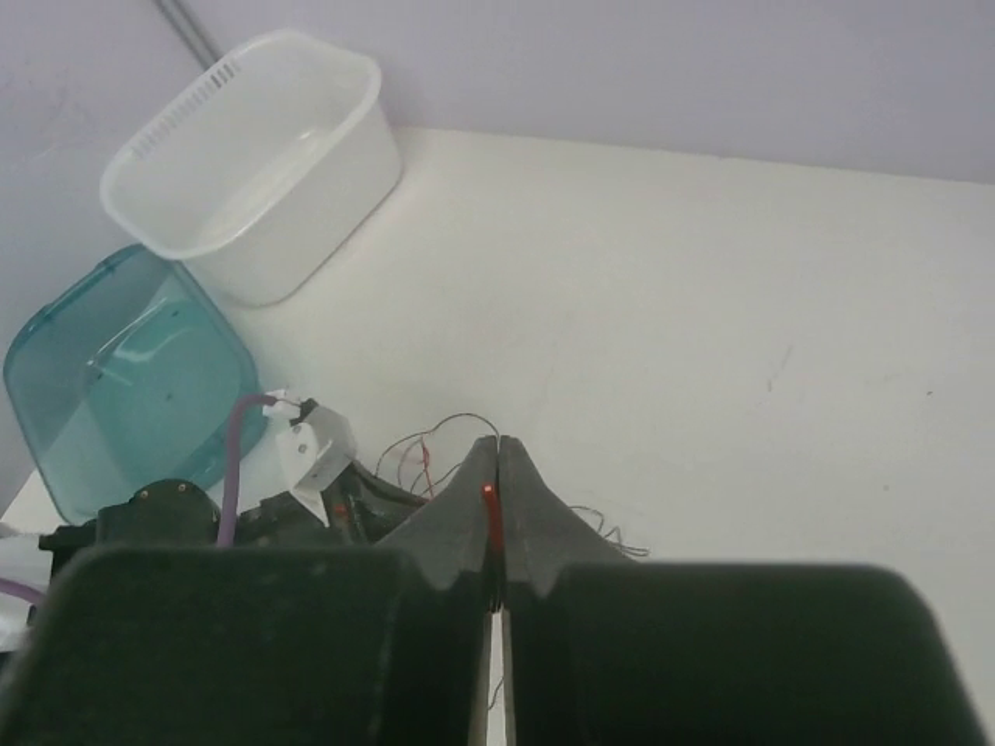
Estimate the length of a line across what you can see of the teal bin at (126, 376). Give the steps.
True size ≈ 25.8 cm
Opposite edges: (33, 456), (229, 325)
Size in the image = sqrt((229 - 33)^2 + (456 - 325)^2) = 236 px
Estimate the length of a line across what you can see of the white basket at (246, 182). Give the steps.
True size ≈ 29.6 cm
Opposite edges: (190, 86), (343, 238)
Size in the image = sqrt((343 - 190)^2 + (238 - 86)^2) = 216 px
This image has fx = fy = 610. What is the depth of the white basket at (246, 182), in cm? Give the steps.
Distance from the camera = focal length * true size / size in the image = 610 * 29.6 / 216 = 83.6 cm
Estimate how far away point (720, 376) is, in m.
0.60
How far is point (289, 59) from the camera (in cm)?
82.7
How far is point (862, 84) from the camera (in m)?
0.59
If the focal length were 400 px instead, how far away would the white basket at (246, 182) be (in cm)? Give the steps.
Distance from the camera = focal length * true size / size in the image = 400 * 29.6 / 216 = 54.8 cm
